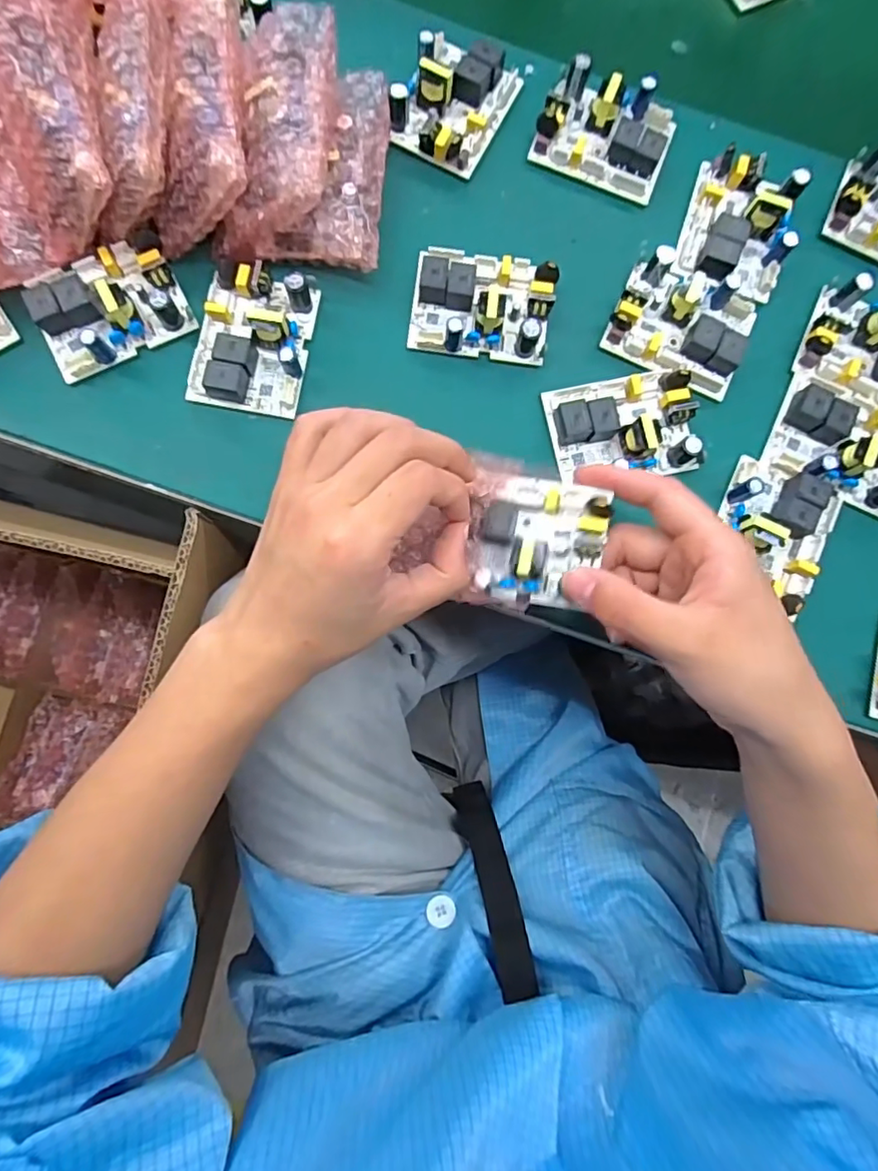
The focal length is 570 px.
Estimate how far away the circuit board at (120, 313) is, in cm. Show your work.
Edge pixels: (45, 340), (175, 277)
Physical size ~ 8.1 cm
Size in the image = sqrt((175 - 45)**2 + (340 - 277)**2) = 144 px
Depth = focal length * physical size / size in the image = 570 * 8.1 / 144 = 32.1 cm
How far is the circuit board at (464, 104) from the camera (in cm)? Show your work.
Edge pixels: (489, 38), (421, 159)
Physical size ~ 8.4 cm
Size in the image = sqrt((489 - 421)**2 + (159 - 38)**2) = 139 px
Depth = focal length * physical size / size in the image = 570 * 8.4 / 139 = 34.4 cm
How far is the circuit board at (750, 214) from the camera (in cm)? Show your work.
Edge pixels: (752, 155), (708, 301)
Physical size ~ 9.2 cm
Size in the image = sqrt((752 - 708)**2 + (301 - 155)**2) = 152 px
Depth = focal length * physical size / size in the image = 570 * 9.2 / 152 = 34.5 cm
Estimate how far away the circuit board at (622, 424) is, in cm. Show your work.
Edge pixels: (541, 405), (698, 405)
Physical size ~ 8.9 cm
Size in the image = 698 - 541 = 157 px
Depth = focal length * physical size / size in the image = 570 * 8.9 / 157 = 32.3 cm
